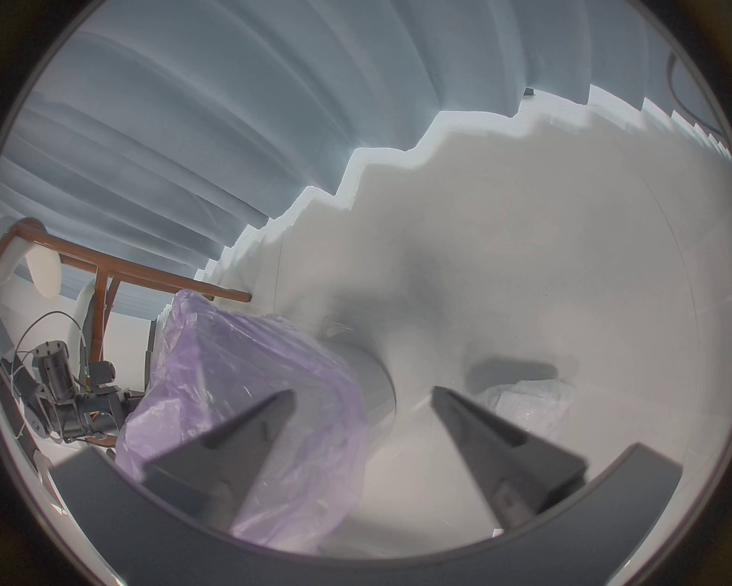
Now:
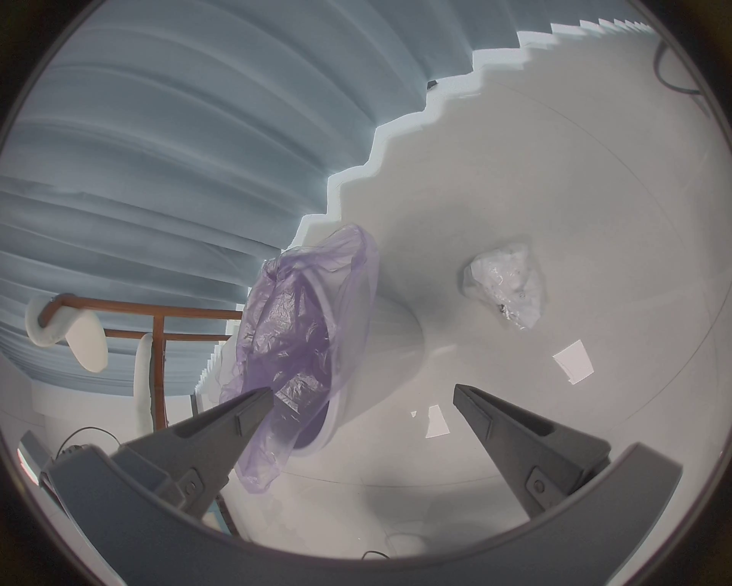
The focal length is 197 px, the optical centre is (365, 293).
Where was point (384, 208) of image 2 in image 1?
[411, 224]
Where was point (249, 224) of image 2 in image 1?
[235, 177]
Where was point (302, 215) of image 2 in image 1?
[306, 185]
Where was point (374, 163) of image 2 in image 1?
[421, 154]
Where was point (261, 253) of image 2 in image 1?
[243, 215]
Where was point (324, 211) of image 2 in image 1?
[332, 190]
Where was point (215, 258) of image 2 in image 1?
[192, 203]
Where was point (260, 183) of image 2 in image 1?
[256, 129]
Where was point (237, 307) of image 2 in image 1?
[209, 260]
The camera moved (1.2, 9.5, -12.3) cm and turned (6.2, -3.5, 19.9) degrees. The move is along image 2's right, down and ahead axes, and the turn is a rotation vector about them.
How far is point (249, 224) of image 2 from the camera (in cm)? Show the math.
Match in image 1: (235, 177)
Lens distortion: too large to triangulate
Depth ≈ 51.9 cm
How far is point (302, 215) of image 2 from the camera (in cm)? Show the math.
Match in image 1: (306, 185)
Lens distortion: too large to triangulate
Depth ≈ 62.1 cm
